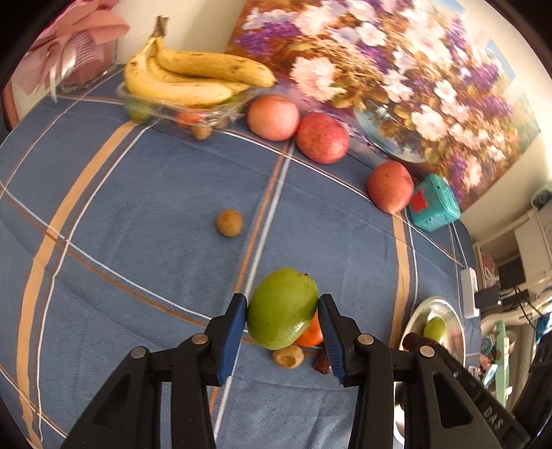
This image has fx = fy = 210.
I'd like to know the distance between the orange tangerine located at (312, 333) and the blue checked bench located at (138, 207). Tell me briefly.
Somewhere around 20.5 cm.
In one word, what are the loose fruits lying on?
Tablecloth
What is the true 3D distance from the lone longan located at (228, 223) to the green mango located at (281, 307)? Tell me briefly.
About 10.9 cm apart.
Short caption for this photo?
Gripper holding a green fruit
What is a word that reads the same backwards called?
A palindrome
Width across the green mango located at (281, 307), please. Answer in a sentence.
That'd be about 3.6 cm.
Is the lone longan located at (228, 223) small enough across to fit a 1.6 cm opening? Return a boolean.
False
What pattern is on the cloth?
Orange and white stripes
